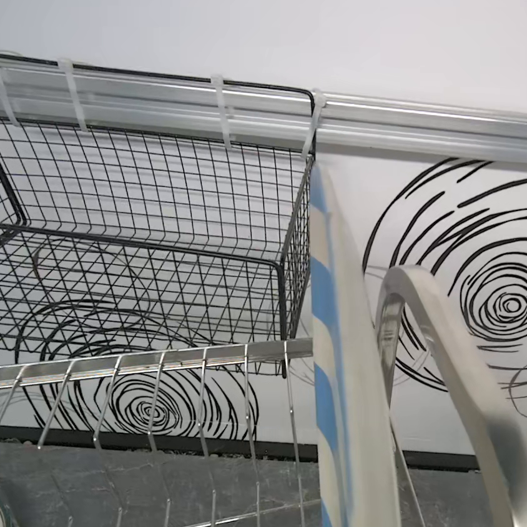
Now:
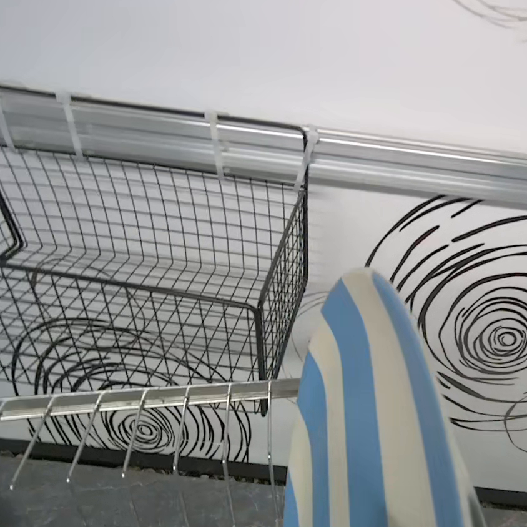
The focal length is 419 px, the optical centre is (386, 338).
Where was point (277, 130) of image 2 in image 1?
[284, 94]
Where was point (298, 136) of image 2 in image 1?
[305, 100]
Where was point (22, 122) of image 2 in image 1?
[23, 92]
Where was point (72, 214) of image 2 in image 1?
[76, 189]
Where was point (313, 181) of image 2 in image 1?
[320, 147]
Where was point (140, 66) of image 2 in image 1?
[141, 33]
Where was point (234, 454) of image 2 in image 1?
[242, 433]
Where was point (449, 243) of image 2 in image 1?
[455, 209]
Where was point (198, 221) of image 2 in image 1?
[205, 193]
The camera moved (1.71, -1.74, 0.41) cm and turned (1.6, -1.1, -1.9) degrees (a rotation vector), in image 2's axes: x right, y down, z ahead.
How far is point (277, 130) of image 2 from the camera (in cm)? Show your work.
Match in image 1: (284, 94)
Lens distortion: small, but non-square pixels can throw off triangulation
Depth by eye ≈ 31.5 cm
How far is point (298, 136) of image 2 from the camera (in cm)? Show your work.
Match in image 1: (305, 100)
Lens distortion: small, but non-square pixels can throw off triangulation
Depth by eye ≈ 31.7 cm
